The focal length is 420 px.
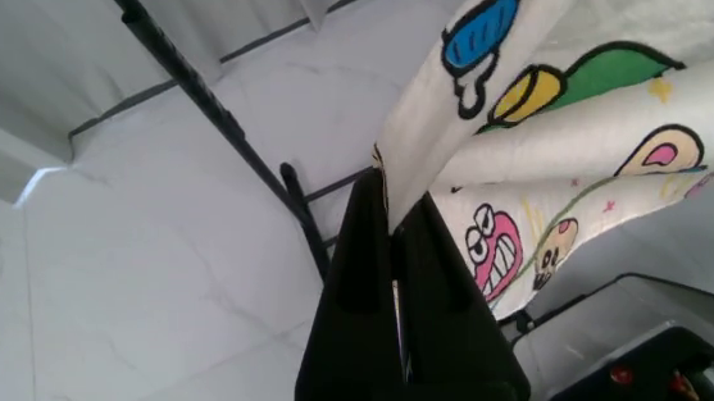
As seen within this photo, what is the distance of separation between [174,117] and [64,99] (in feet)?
1.05

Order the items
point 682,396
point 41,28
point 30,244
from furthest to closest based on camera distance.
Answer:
point 30,244 → point 41,28 → point 682,396

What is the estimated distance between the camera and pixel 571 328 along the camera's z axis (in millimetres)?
693

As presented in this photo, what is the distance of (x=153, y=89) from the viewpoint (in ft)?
4.33

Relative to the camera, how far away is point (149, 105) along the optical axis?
1322 millimetres

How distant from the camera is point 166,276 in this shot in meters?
1.12

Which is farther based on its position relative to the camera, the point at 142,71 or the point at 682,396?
the point at 142,71

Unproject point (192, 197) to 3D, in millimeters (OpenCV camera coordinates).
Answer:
(-473, -7, 1186)

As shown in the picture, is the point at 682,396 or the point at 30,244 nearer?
the point at 682,396

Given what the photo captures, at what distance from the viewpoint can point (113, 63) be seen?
3.973ft

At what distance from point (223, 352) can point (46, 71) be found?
926 millimetres

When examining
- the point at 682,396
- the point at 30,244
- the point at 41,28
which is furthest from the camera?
the point at 30,244

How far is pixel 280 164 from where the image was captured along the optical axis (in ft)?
3.89

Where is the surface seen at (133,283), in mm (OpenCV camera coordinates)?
(-611, 229, 1122)

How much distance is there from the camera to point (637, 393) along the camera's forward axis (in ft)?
2.10

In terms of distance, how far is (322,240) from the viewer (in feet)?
3.55

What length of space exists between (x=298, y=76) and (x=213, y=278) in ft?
2.15

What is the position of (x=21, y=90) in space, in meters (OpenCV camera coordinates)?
(-0.948, -0.311, 1.136)

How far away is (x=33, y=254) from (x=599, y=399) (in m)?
1.45

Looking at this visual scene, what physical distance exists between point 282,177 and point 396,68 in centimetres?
47.3

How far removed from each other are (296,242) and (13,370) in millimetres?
833

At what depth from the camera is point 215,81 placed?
1305 millimetres
